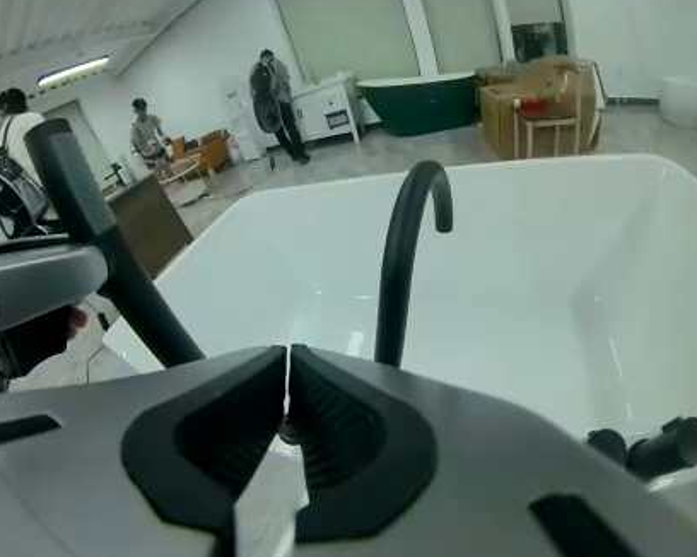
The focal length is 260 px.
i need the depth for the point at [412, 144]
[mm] Roughly 2391 millimeters
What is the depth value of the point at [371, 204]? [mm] Roughly 800 millimeters
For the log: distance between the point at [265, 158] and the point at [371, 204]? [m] Roughly 3.371 meters
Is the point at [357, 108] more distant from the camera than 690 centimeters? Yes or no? No
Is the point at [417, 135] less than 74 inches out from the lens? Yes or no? No
